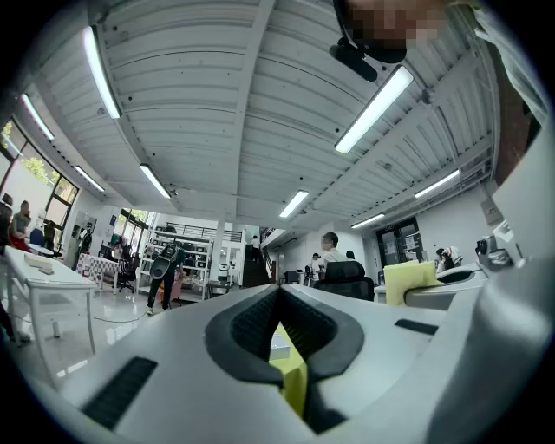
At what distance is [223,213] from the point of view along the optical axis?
4141mm

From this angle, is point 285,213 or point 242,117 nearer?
point 242,117

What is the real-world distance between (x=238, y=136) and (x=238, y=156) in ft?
1.181

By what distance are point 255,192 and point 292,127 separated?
1822 millimetres

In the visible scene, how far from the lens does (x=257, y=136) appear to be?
168.5 centimetres

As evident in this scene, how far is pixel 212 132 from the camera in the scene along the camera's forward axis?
5.146 feet

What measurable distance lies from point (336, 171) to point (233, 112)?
1.964 meters

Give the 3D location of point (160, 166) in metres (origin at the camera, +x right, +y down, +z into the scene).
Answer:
(-2.414, -1.135, 2.081)

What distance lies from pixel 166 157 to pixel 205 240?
94.83 inches

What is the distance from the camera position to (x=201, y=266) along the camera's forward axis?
317.3 centimetres

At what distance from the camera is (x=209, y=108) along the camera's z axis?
1.233m

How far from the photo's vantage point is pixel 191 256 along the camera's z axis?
128.47 inches

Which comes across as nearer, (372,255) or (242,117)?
(242,117)

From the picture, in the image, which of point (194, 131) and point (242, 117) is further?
point (194, 131)

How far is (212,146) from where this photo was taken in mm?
1804

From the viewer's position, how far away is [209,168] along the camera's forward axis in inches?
89.80

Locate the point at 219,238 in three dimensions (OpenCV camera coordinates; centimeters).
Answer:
(-176.9, 52.7, 387.0)
